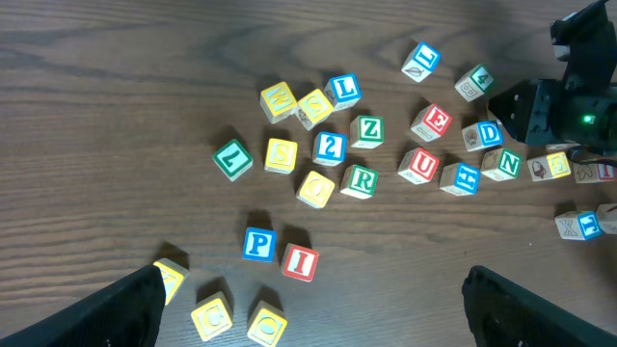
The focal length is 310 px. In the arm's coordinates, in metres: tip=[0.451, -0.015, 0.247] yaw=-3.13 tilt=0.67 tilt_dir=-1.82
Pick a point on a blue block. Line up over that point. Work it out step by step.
Blue block: at (260, 237)
Spot straight below the gripper: (262, 249)
Offset right in the image: about -0.002 m
Offset up in the image: about 0.011 m
Image right, in the arm's axes = (cos(yaw), sin(yaw)) = (cos(-3.13), sin(-3.13)) = (-1.000, -0.012)
Image up, in the arm's axes = (-sin(yaw), cos(yaw)) = (0.012, -1.000)
Move = offset right * image right + offset up * image up = -0.002 * (-1.000, -0.012) + 0.011 * (0.012, -1.000) = (0.002, -0.011) m
Target = tip + move = (0.451, -0.015) + (0.002, -0.011) = (0.453, -0.026) m
Length of the move = sqrt(0.002^2 + (-0.011)^2) = 0.011 m
Lined up before the move (within 0.02 m)? 0.011 < 0.02, so yes
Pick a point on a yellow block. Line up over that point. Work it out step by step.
Yellow block: at (210, 316)
Spot straight below the gripper: (262, 249)
Offset right in the image: about -0.045 m
Offset up in the image: about -0.061 m
Image right, in the arm's axes = (cos(yaw), sin(yaw)) = (cos(-3.13), sin(-3.13)) = (-1.000, -0.012)
Image up, in the arm's axes = (-sin(yaw), cos(yaw)) = (0.012, -1.000)
Move = offset right * image right + offset up * image up = -0.045 * (-1.000, -0.012) + (-0.061) * (0.012, -1.000) = (0.044, 0.062) m
Target = tip + move = (0.451, -0.015) + (0.044, 0.062) = (0.495, 0.047) m
Length of the move = sqrt(0.044^2 + 0.062^2) = 0.076 m
Lined up before the move (within 0.02 m)? 0.076 >= 0.02, so no
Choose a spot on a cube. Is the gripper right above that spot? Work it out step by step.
Cube: at (420, 63)
Spot straight below the gripper: (262, 249)
Offset right in the image: about 0.181 m
Offset up in the image: about 0.221 m
Image right, in the arm's axes = (cos(yaw), sin(yaw)) = (cos(-3.13), sin(-3.13)) = (-1.000, -0.012)
Image up, in the arm's axes = (-sin(yaw), cos(yaw)) = (0.012, -1.000)
Move = offset right * image right + offset up * image up = 0.181 * (-1.000, -0.012) + 0.221 * (0.012, -1.000) = (-0.178, -0.223) m
Target = tip + move = (0.451, -0.015) + (-0.178, -0.223) = (0.273, -0.238) m
Length of the move = sqrt((-0.178)^2 + (-0.223)^2) = 0.285 m
Lined up (within 0.02 m)? 0.285 >= 0.02, so no
